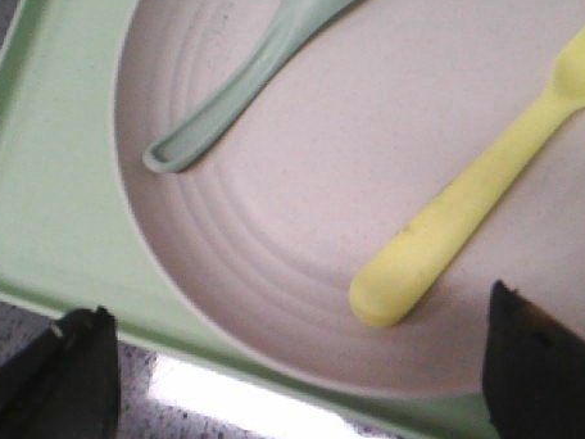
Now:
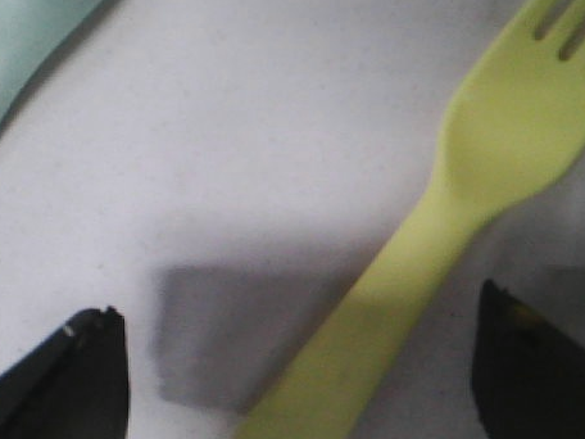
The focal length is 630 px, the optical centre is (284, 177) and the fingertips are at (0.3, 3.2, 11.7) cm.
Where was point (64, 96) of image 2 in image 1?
[336, 37]
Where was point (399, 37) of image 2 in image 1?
[532, 22]
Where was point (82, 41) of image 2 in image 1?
[354, 9]
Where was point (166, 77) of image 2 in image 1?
[396, 32]
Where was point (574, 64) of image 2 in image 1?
out of view
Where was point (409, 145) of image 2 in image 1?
[533, 75]
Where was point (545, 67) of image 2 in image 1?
out of view
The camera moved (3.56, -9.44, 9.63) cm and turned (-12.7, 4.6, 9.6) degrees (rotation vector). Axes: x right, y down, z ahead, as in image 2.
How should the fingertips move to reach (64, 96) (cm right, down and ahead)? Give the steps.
In image 1: (336, 37)
Lens distortion: small
Without the rotation = (336, 37) rotated by (12.7, -4.6, -9.6) degrees = (249, -122)
Disparity in y = -122 - 96 = -218 px
Pixels from centre = -122 - 177 = -299 px
Depth = (focal length * move down - pixels from centre * move ahead) / disparity = (630 * (-9.44) - (-299) * 9.63) / (-218) = (-5947.2 - (-2879.37)) / (-218) = -3067.83 / (-218) = 14.1 cm
Right of the camera = (x - centre x) * depth / focal length = (64 - 284) * 14.1 / 630 = -4.9 cm
Down from the camera = (y - centre y) * depth / focal length = (96 - 177) * 14.1 / 630 = -1.8 cm
Offset = (right, down, depth) - fingertips = (-4.9, -1.8, 14.1) - (0.3, 3.2, 11.7) = (-5.2, -5.0, 2.4) cm
Between the fingers? no
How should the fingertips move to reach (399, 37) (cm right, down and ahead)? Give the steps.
In image 1: (532, 22)
Lens distortion: small
Without the rotation = (532, 22) rotated by (12.7, -4.6, -9.6) degrees = (452, -169)
Disparity in y = -169 - 37 = -206 px
Pixels from centre = -169 - 177 = -346 px
Depth = (focal length * move down - pixels from centre * move ahead) / disparity = (630 * (-9.44) - (-346) * 9.63) / (-206) = (-5947.2 - (-3331.98)) / (-206) = -2615.22 / (-206) = 12.7 cm
Right of the camera = (x - centre x) * depth / focal length = (399 - 284) * 12.7 / 630 = 2.3 cm
Down from the camera = (y - centre y) * depth / focal length = (37 - 177) * 12.7 / 630 = -2.8 cm
Offset = (right, down, depth) - fingertips = (2.3, -2.8, 12.7) - (0.3, 3.2, 11.7) = (2.0, -6.0, 1.0) cm
Between the fingers? no
